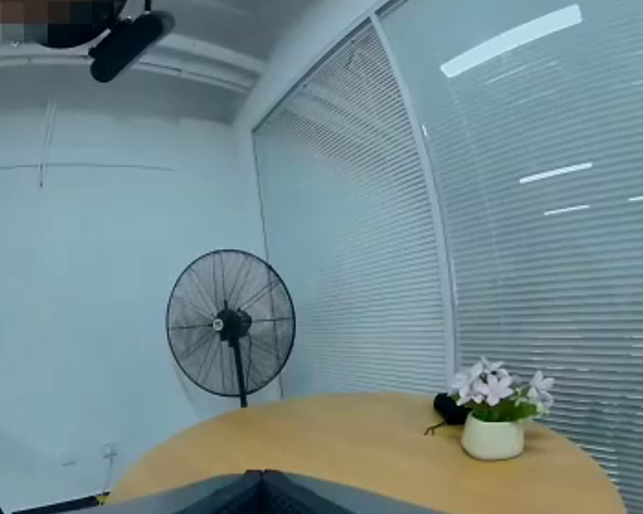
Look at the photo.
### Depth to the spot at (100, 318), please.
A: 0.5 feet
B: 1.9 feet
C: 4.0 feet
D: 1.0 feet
C: 4.0 feet

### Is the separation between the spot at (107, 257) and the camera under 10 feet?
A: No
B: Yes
B: Yes

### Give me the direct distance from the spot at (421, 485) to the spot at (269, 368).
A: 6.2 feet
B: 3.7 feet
B: 3.7 feet

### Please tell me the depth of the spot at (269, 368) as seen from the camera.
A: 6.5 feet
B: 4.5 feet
B: 4.5 feet

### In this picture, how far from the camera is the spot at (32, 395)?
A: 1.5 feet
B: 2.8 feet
B: 2.8 feet

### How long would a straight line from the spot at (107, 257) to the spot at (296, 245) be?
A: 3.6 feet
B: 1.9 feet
A: 3.6 feet

